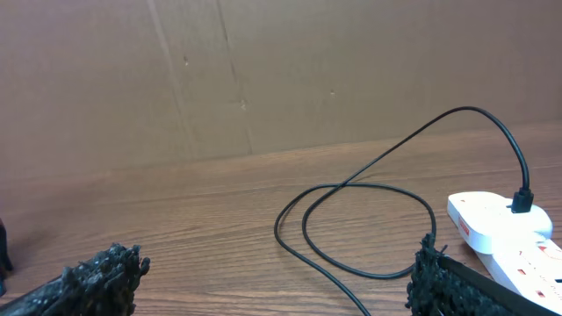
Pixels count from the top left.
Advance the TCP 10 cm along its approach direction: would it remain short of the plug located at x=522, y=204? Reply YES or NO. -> YES
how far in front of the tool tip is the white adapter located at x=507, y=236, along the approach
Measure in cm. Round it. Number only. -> 14
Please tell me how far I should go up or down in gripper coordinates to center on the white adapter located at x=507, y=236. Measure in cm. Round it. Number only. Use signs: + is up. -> -11
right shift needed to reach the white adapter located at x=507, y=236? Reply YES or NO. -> YES
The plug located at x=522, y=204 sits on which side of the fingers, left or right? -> right
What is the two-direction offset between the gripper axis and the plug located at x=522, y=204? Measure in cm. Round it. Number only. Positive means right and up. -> 23, -8
